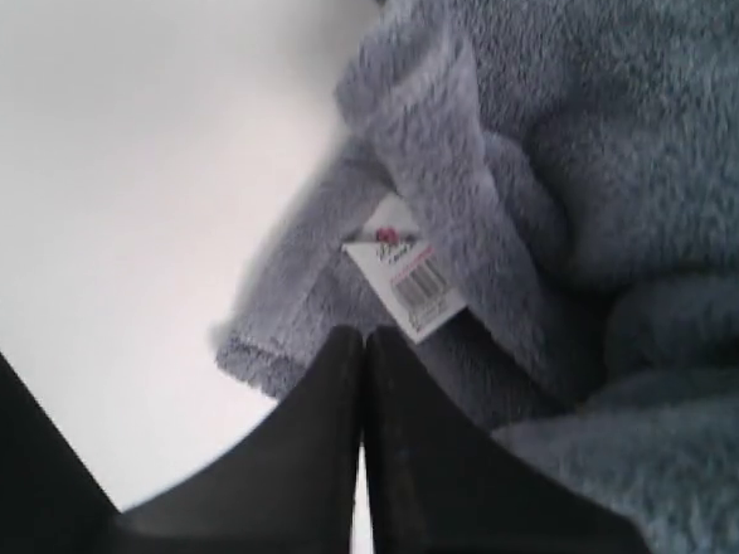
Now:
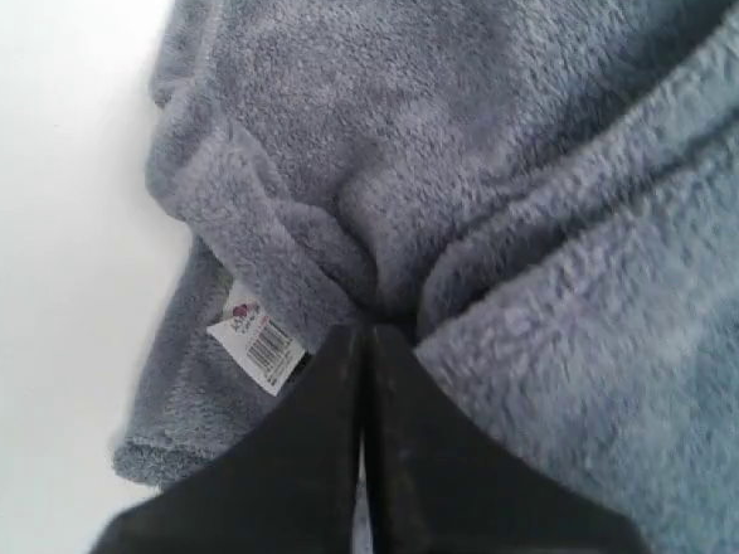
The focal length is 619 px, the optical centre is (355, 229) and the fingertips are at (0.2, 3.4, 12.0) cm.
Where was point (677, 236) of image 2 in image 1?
out of view
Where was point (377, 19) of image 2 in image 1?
out of view
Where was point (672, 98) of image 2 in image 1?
out of view
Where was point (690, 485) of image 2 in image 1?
out of view
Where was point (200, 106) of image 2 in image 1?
[434, 5]
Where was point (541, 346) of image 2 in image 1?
out of view
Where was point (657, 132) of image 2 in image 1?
out of view
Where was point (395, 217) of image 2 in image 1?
[661, 207]
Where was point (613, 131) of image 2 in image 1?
out of view
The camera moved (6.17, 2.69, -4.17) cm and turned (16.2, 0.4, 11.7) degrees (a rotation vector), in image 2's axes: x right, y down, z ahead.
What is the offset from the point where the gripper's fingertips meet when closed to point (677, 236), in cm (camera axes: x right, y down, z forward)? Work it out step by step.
Match in image 1: out of view, so can't triangulate
Estimated depth ≈ 12.0 cm
Right of the camera = (x - centre x) × depth / focal length = (677 - 355) × 12.0 / 619 = 6.2 cm
Down from the camera = (y - centre y) × depth / focal length = (236 - 229) × 12.0 / 619 = 0.1 cm
Offset = (right, down, depth) - fingertips = (6.2, 0.1, 12.0) - (0.2, 3.4, 12.0) = (6.0, -3.3, 0.0) cm
Would the fingertips close on that exact spot? no
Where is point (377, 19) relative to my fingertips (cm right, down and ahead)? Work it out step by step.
Match in image 1: out of view, so can't triangulate
Estimated depth ≈ 24.0 cm
Right of the camera = (x - centre x) × depth / focal length = (377 - 355) × 24.0 / 619 = 0.9 cm
Down from the camera = (y - centre y) × depth / focal length = (19 - 229) × 24.0 / 619 = -8.1 cm
Offset = (right, down, depth) - fingertips = (0.9, -8.1, 24.0) - (0.2, 3.4, 12.0) = (0.7, -11.5, 12.0) cm
Would the fingertips close on that exact spot? no
